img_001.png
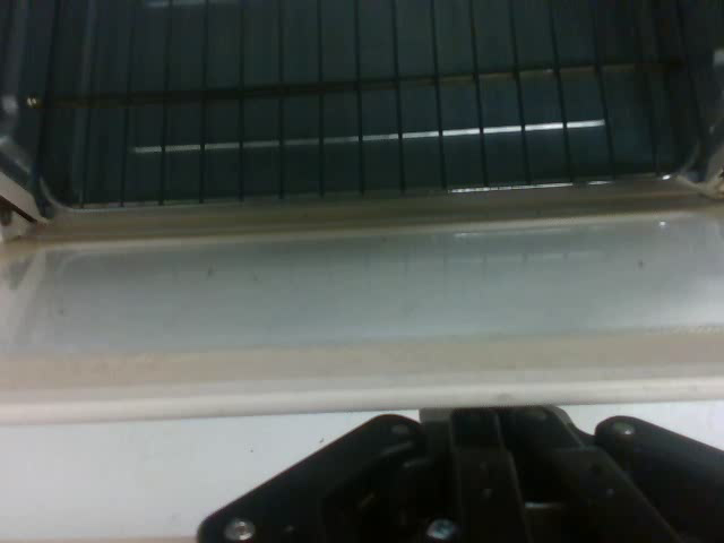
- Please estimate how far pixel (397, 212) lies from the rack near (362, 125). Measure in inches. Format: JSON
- {"estimate_in": 2.3}
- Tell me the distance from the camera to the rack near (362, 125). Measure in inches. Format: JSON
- {"estimate_in": 16.1}
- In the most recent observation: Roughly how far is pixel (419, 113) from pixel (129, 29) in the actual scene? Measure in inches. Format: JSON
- {"estimate_in": 7.7}
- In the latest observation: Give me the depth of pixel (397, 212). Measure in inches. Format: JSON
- {"estimate_in": 15.6}
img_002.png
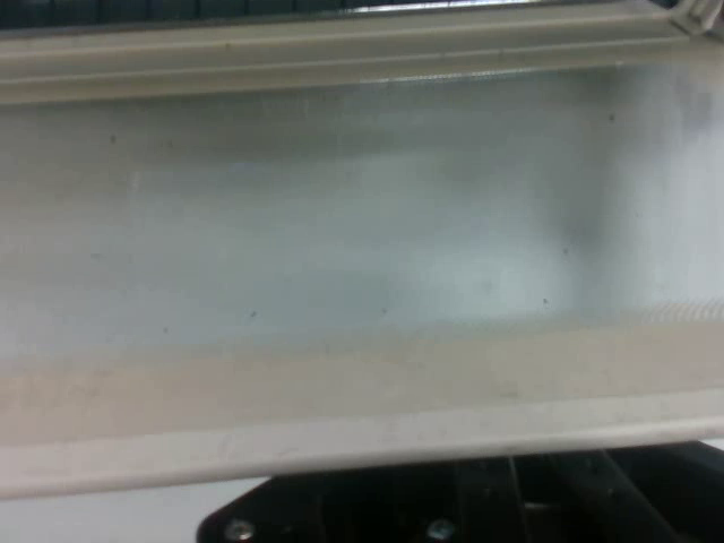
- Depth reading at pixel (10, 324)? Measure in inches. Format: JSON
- {"estimate_in": 12.3}
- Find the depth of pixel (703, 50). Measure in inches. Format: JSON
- {"estimate_in": 13.7}
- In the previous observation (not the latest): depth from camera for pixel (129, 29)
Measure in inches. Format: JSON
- {"estimate_in": 17.3}
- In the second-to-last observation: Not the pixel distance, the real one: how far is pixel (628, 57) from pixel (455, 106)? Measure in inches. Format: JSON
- {"estimate_in": 4.1}
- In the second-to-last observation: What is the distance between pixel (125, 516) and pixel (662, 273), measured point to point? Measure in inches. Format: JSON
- {"estimate_in": 13.1}
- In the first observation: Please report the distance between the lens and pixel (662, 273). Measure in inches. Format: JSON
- {"estimate_in": 15.7}
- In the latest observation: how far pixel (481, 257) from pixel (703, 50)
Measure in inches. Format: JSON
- {"estimate_in": 6.2}
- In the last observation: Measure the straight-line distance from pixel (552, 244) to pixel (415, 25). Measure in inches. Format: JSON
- {"estimate_in": 4.8}
